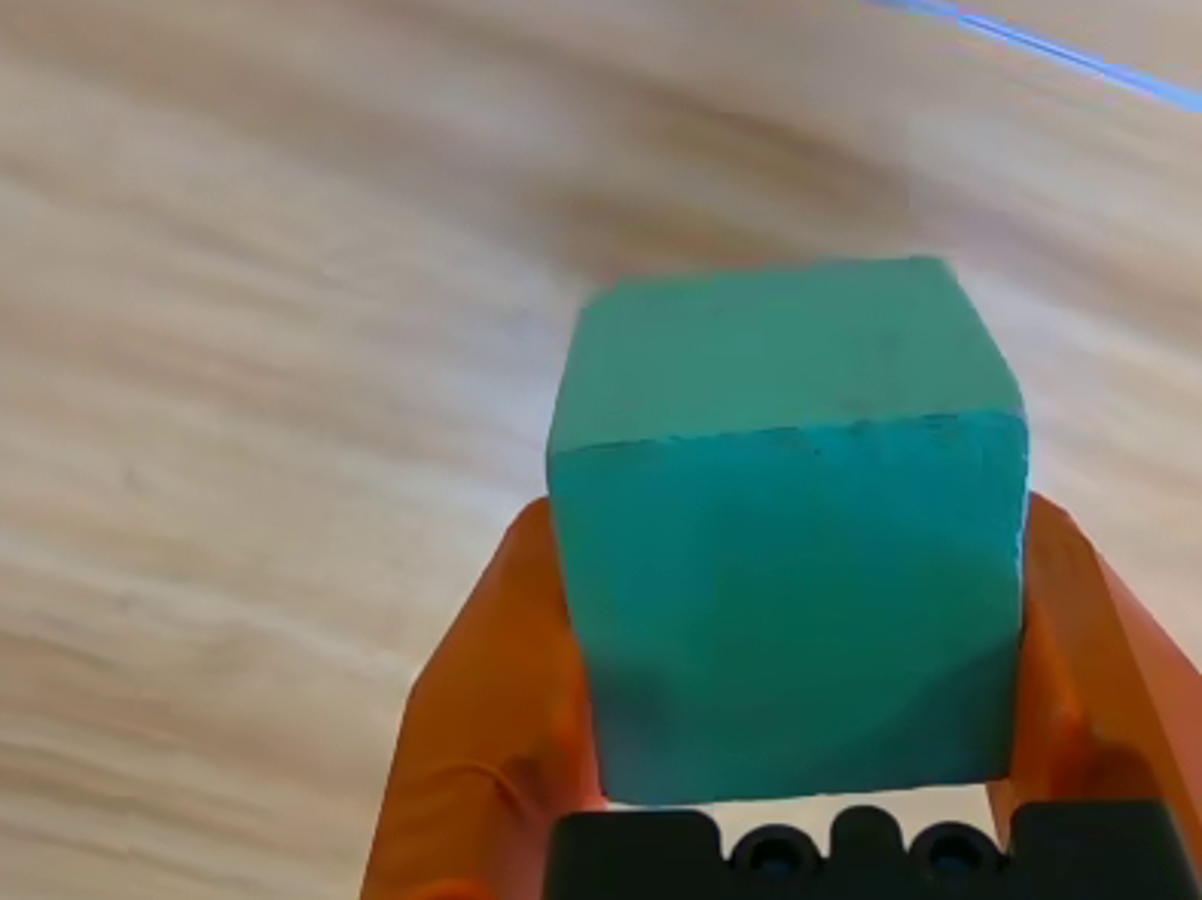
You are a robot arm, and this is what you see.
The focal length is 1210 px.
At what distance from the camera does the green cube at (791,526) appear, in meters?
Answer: It's about 0.100 m away.
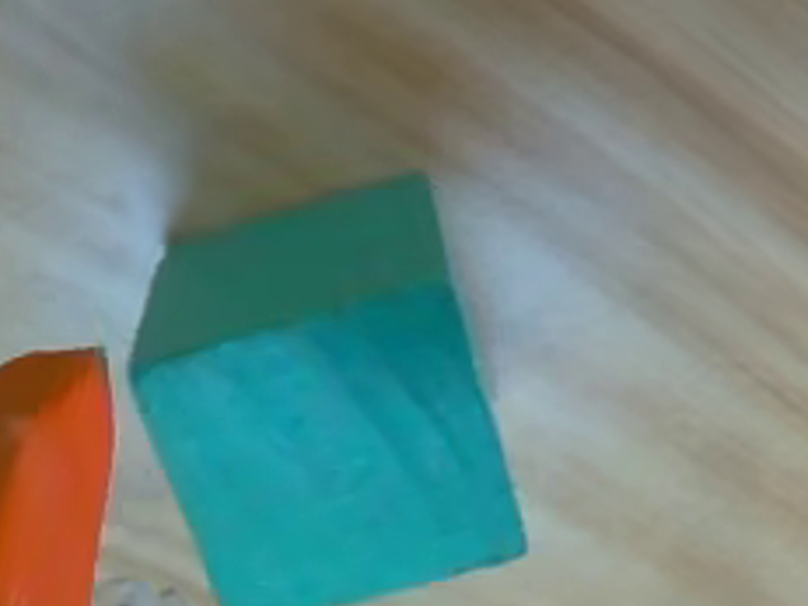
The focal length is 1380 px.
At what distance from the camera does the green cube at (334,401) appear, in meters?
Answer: It's about 0.165 m away.
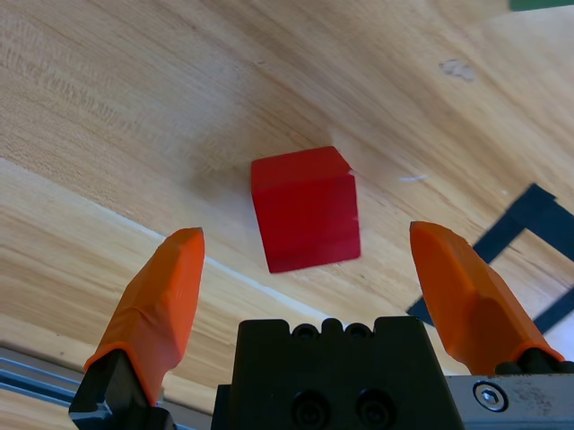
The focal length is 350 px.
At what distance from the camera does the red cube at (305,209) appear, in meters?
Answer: It's about 0.137 m away.
